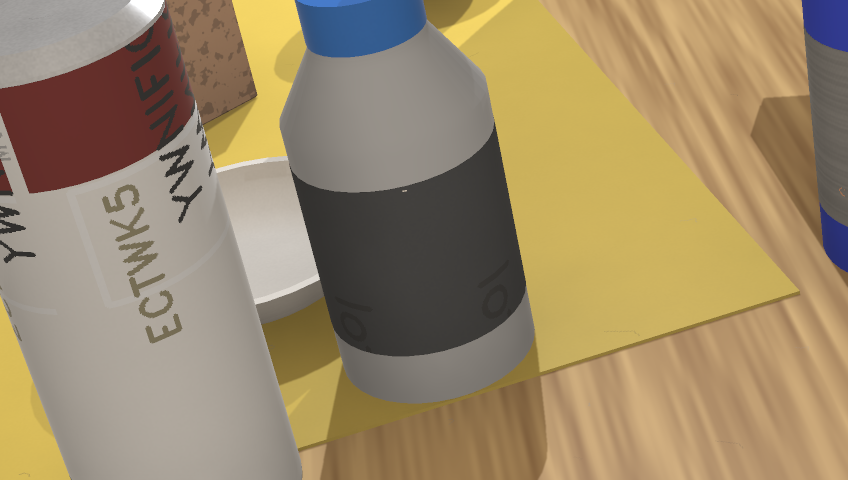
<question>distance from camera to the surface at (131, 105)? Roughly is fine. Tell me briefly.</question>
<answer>Approximately 34 cm.</answer>
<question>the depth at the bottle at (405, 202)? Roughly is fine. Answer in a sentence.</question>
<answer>The depth is 41 cm.</answer>
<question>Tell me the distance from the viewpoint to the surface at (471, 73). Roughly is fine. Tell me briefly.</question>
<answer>Approximately 41 cm.</answer>
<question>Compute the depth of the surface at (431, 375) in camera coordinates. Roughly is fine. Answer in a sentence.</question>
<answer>I'd say 43 cm.</answer>
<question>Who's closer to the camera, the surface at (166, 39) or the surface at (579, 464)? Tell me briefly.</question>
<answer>The surface at (166, 39), I think.</answer>
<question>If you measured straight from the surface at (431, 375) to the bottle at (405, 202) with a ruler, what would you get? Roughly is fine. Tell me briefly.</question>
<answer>Estimated: 5 cm.</answer>
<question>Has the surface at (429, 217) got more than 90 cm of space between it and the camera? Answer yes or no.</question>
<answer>no</answer>
